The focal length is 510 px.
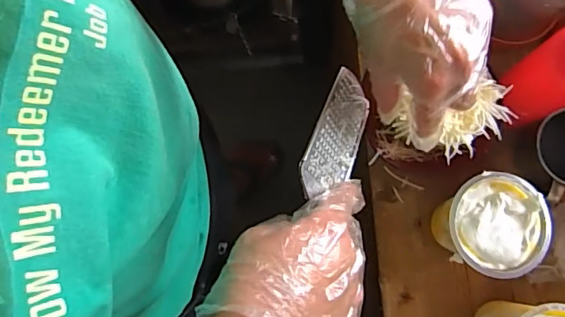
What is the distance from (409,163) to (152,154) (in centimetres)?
34.2

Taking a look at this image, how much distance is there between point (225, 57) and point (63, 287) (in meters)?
1.284

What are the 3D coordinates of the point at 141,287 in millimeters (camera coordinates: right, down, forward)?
(-99, 91, 389)

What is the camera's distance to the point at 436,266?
0.584 meters

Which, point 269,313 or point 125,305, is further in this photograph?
point 125,305

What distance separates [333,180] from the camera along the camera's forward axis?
0.397 m

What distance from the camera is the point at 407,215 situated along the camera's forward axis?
588 millimetres

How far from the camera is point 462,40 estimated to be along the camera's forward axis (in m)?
0.333

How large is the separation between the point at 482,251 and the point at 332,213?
192mm

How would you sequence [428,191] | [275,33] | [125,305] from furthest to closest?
[275,33] → [428,191] → [125,305]

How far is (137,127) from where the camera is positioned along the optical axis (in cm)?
33.5

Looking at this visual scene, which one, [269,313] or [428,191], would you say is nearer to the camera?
[269,313]

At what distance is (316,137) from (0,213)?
20.2cm

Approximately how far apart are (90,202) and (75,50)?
8.4cm

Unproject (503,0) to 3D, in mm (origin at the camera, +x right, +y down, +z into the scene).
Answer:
(244, -174, 528)

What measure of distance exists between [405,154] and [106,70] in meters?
0.373

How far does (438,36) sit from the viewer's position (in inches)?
12.92

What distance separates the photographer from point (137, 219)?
34.4 centimetres

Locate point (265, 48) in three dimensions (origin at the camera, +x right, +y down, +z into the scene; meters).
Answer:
(-0.044, -0.316, 1.457)

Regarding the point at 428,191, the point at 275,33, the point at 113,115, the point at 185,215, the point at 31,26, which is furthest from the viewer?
the point at 275,33

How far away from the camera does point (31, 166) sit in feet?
0.913

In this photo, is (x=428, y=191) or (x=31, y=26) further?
(x=428, y=191)

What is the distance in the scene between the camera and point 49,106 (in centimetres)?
28.3
